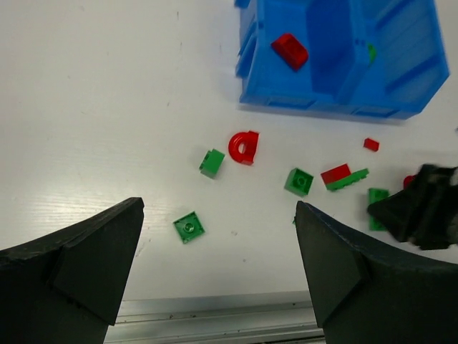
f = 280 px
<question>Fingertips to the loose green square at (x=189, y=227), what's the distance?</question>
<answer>Roughly 24.0 centimeters</answer>
